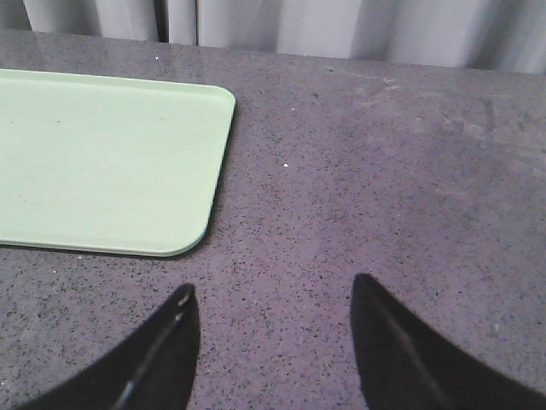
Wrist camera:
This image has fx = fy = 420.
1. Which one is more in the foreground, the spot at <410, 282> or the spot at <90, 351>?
spot at <90, 351>
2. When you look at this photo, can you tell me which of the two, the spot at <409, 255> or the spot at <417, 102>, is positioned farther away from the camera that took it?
spot at <417, 102>
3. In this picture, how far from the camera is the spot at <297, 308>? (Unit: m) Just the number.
0.321
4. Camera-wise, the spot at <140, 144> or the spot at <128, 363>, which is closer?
spot at <128, 363>
